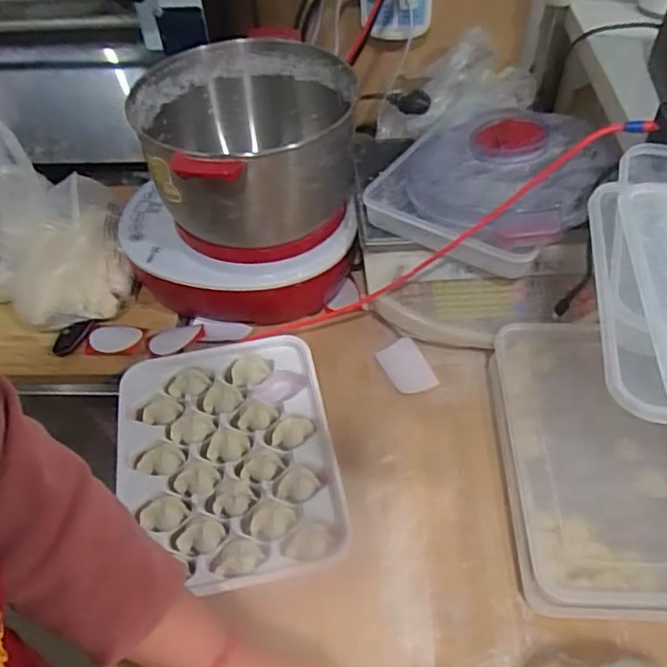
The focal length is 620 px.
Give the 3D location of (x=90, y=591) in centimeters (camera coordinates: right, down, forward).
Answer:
(-16.3, 17.4, 41.6)

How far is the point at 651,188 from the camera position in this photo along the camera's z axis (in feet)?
1.524

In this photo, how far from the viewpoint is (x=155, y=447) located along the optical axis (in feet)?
2.173

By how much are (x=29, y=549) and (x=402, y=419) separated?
415mm

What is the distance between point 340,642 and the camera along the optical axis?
21.84 inches

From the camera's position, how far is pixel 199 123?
782mm

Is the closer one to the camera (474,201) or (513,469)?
(513,469)

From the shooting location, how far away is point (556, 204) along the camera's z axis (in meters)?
0.653

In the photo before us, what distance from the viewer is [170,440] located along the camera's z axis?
671mm

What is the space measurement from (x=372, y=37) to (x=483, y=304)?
0.411m

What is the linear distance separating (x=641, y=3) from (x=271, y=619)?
808 millimetres

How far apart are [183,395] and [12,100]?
63.6 centimetres

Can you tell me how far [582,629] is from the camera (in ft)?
1.807

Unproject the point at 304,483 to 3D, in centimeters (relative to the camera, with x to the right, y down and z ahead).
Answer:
(-2.9, 15.3, 63.2)

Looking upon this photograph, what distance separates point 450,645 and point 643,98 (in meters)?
0.662

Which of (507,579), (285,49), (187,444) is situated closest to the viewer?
(507,579)

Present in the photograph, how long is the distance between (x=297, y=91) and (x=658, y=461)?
1.944ft

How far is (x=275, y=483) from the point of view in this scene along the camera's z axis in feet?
2.080

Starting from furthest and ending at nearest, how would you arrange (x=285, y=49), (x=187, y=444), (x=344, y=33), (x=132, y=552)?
(x=344, y=33), (x=285, y=49), (x=187, y=444), (x=132, y=552)

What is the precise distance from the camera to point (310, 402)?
694mm

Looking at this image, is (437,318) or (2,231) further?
(2,231)

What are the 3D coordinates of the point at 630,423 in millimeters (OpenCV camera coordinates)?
(283, 86, 588)

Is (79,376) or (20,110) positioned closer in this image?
(79,376)
